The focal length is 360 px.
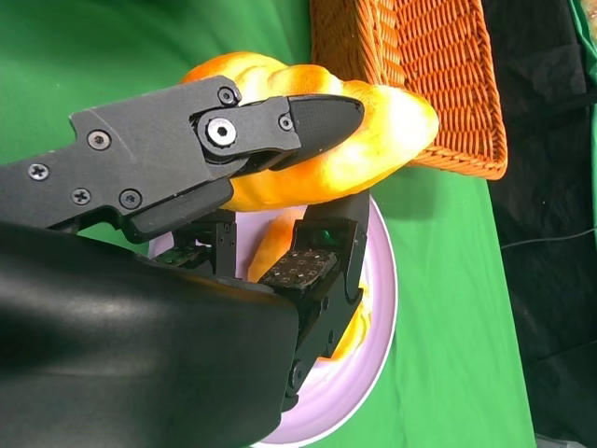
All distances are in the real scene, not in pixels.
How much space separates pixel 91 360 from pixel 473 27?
0.43 m

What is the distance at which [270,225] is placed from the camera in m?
0.24

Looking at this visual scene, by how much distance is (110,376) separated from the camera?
0.208 ft

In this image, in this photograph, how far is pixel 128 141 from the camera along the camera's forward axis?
0.09 m

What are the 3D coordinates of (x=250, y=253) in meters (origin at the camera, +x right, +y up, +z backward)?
(-0.033, -0.019, -0.233)

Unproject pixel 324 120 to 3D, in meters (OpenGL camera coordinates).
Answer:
(0.007, 0.035, -0.123)

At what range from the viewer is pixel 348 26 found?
0.848 ft

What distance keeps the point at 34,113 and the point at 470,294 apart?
419mm

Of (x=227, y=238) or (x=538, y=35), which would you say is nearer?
(x=227, y=238)

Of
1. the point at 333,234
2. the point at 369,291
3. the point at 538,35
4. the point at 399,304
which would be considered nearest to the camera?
the point at 333,234

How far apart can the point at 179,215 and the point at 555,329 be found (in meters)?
0.76

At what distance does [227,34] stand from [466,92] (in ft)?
0.77

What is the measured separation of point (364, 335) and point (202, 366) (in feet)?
0.62

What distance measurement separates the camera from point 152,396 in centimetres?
6.9

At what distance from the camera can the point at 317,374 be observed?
0.800ft

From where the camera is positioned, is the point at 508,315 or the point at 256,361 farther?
the point at 508,315

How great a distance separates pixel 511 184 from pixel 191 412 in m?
0.79

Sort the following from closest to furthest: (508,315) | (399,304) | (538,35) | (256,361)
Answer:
1. (256,361)
2. (399,304)
3. (508,315)
4. (538,35)

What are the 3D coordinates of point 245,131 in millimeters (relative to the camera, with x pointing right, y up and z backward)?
(-16, 26, -104)

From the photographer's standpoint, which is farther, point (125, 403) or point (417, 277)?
point (417, 277)

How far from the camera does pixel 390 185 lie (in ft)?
1.16

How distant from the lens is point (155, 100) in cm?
9.3

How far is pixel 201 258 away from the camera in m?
0.16
